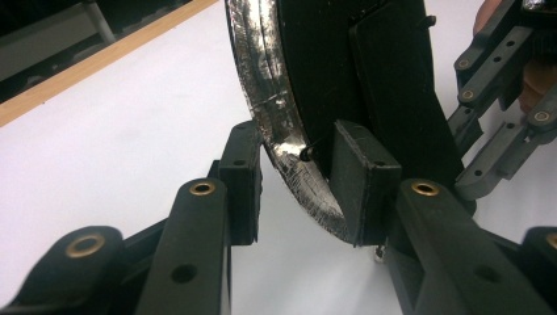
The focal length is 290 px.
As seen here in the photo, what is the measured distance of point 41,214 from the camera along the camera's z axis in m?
0.204

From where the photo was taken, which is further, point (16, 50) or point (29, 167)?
point (16, 50)

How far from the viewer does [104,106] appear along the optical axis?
295 mm

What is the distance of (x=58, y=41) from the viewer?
1.538 meters

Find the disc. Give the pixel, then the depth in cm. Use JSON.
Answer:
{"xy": [289, 118], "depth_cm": 10.0}

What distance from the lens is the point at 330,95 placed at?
0.339 ft

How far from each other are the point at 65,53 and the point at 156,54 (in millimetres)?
1675

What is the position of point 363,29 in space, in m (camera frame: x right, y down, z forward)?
(0.030, -0.046, 0.101)

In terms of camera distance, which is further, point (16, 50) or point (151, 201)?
point (16, 50)

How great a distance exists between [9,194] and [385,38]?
28.5cm

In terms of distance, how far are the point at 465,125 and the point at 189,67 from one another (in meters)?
0.291

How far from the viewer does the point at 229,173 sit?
8.1cm

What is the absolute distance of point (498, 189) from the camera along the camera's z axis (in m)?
0.185

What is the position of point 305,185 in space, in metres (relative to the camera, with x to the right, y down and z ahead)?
(0.010, 0.010, 0.106)

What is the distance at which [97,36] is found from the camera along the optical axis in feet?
5.466

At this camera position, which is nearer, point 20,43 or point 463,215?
point 463,215

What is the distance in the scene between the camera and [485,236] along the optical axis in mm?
61

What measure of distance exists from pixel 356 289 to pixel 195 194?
117mm
